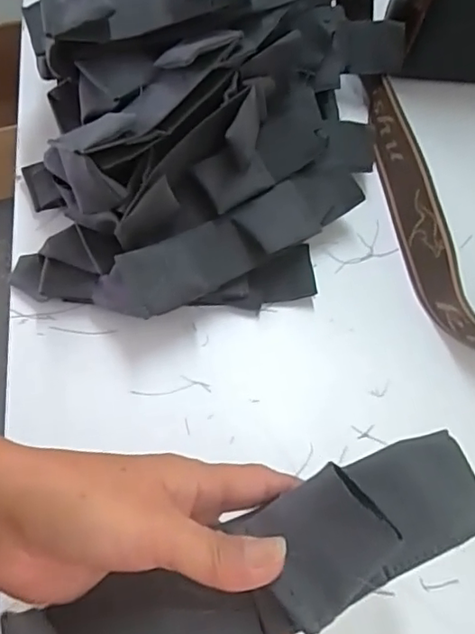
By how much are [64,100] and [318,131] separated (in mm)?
204

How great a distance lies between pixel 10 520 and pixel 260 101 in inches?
12.21

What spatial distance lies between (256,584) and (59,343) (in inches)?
9.35

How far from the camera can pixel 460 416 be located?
1.310 ft

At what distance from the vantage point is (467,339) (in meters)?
0.41

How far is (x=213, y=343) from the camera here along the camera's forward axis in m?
0.41

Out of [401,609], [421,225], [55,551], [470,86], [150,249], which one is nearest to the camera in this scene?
[55,551]

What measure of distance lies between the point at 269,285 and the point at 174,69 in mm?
167

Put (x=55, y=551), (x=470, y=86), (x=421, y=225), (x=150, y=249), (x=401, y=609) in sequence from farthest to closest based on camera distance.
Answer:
(x=470, y=86) > (x=421, y=225) > (x=150, y=249) > (x=401, y=609) > (x=55, y=551)

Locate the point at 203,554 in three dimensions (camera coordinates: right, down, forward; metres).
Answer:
(-0.014, 0.086, 0.221)

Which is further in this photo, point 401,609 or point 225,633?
point 401,609

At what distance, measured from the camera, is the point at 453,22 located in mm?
481

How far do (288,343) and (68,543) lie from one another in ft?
0.77

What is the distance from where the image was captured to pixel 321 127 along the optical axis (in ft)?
1.48

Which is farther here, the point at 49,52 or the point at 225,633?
the point at 49,52

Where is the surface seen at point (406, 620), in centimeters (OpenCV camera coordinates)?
(8.9, 16.3, 34.1)

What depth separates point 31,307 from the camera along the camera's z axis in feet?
1.35

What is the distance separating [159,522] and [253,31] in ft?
1.07

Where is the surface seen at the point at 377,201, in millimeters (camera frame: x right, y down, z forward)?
(111, -95, 464)

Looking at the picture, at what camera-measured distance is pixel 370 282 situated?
0.44 metres

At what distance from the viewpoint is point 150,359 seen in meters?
0.40

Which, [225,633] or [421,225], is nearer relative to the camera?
[225,633]

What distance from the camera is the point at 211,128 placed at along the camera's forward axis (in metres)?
0.39
